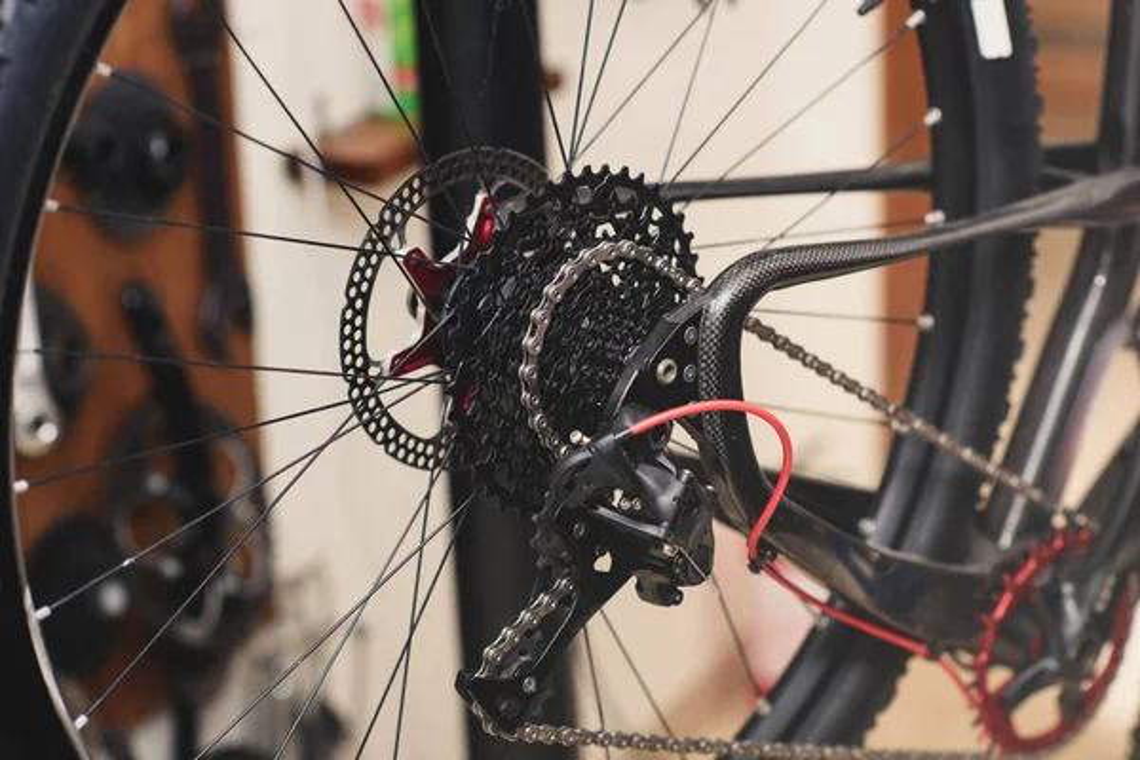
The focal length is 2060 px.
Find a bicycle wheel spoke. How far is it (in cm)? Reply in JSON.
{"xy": [221, 363], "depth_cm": 101.9}
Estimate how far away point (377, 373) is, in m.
1.01
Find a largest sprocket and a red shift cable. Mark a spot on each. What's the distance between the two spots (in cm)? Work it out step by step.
Largest sprocket: pixel (574, 323), depth: about 98.4 cm
Red shift cable: pixel (774, 506), depth: about 104.2 cm
Offset across the image: about 13.6 cm
Depth offset = 104.2 - 98.4 = 5.8 cm
Total distance = sqrt(offset across the image^2 + depth offset^2) = sqrt(13.6^2 + 5.8^2) = 14.8 cm
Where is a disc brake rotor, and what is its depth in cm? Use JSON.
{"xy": [426, 285], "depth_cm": 100.5}
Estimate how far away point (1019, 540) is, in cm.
130.6
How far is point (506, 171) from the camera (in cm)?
108.0
